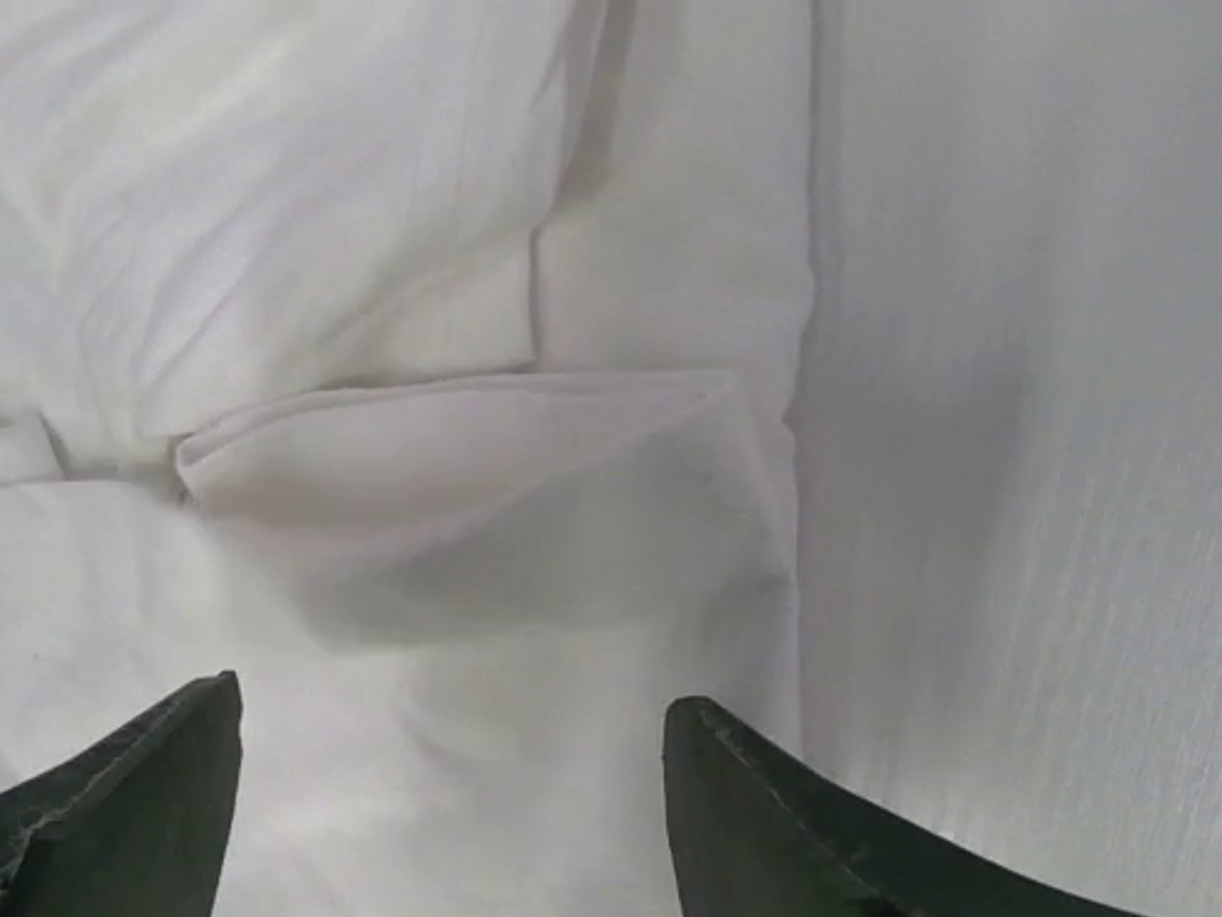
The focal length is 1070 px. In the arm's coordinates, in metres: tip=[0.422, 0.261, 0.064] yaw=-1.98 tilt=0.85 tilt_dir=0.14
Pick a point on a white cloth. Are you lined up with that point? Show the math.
White cloth: at (473, 559)
Where the gripper would land if lowered vertically: (578, 651)
Offset right in the picture ≈ -0.021 m
Offset up in the picture ≈ 0.015 m
Picture right, in the arm's axes = (cos(yaw), sin(yaw)) = (cos(-1.98), sin(-1.98)) = (-0.398, -0.917)
Picture up, in the arm's axes = (-sin(yaw), cos(yaw)) = (0.917, -0.398)
Move = offset right × picture right + offset up × picture up = -0.021 × (-0.398, -0.917) + 0.015 × (0.917, -0.398) = (0.022, 0.013) m
Goal = tip + move = (0.422, 0.261) + (0.022, 0.013) = (0.444, 0.274) m
Length of the move = √(0.022² + 0.013²) = 0.026 m
Lined up (within 0.02 m)? 0.026 ≥ 0.02, so no
